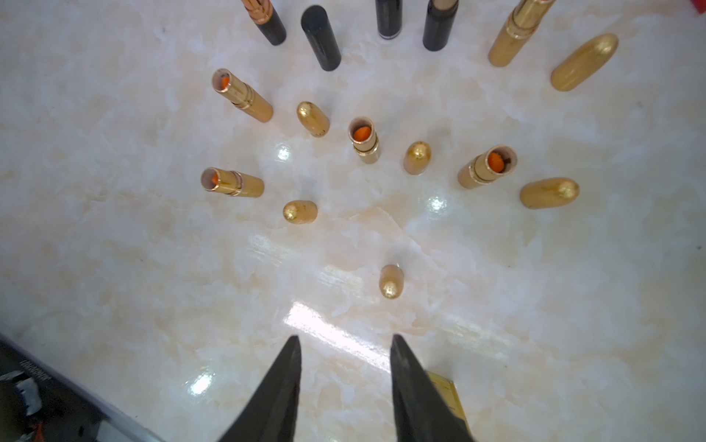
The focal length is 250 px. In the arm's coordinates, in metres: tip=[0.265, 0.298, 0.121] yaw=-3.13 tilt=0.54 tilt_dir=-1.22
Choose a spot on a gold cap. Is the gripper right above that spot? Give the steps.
Gold cap: pixel (391, 281)
Where the gripper would land: (372, 285)
Error right in the image ~ 0.016 m
Error up in the image ~ 0.010 m
Image right, in the arm's axes = (cos(yaw), sin(yaw)) = (cos(-3.13), sin(-3.13)) = (-1.000, -0.012)
Image up, in the arm's axes = (-sin(yaw), cos(yaw)) = (0.012, -1.000)
Move = error right * image right + error up * image up = 0.016 * (-1.000, -0.012) + 0.010 * (0.012, -1.000) = (-0.016, -0.010) m
Goal = tip + move = (0.265, 0.298) + (-0.016, -0.010) = (0.249, 0.288) m
Length of the move = sqrt((-0.016)**2 + (-0.010)**2) = 0.019 m
Lined up (within 0.02 m)? 0.019 < 0.02, so yes
